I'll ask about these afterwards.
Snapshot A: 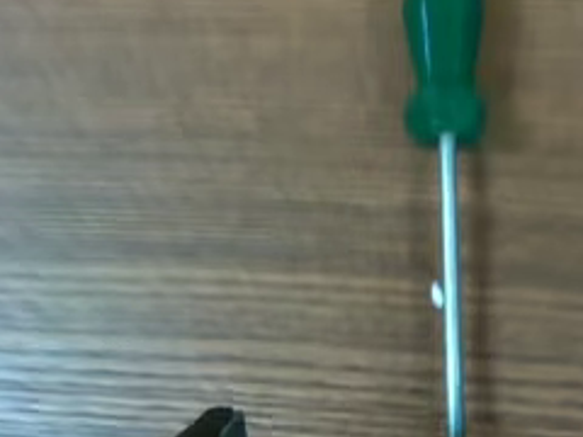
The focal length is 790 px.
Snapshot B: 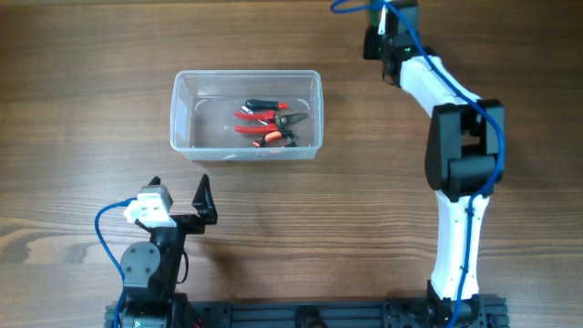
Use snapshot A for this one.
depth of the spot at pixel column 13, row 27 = 18 cm
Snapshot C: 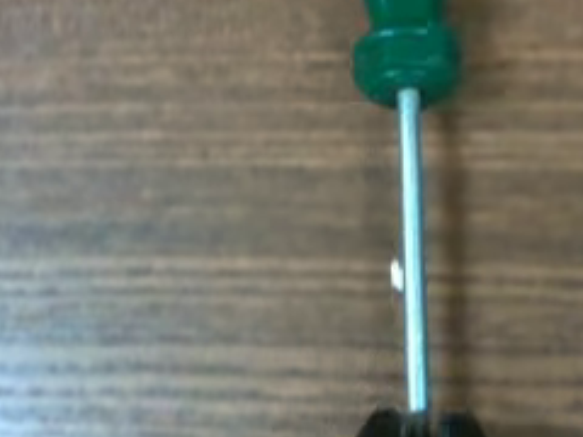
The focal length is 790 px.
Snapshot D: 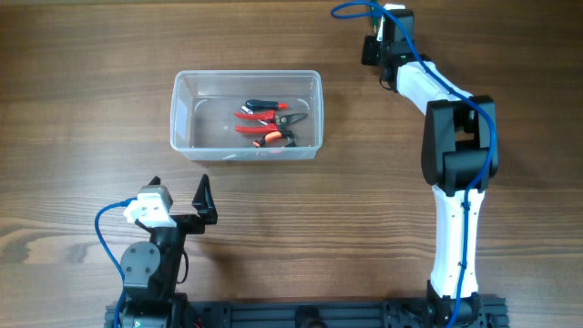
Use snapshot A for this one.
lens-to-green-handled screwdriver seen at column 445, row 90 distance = 14 cm
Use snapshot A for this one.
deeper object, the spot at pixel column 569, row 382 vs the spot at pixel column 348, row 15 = the spot at pixel column 348, row 15
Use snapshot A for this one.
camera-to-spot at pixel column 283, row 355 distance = 14 cm
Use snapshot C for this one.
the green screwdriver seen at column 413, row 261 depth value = 11 cm
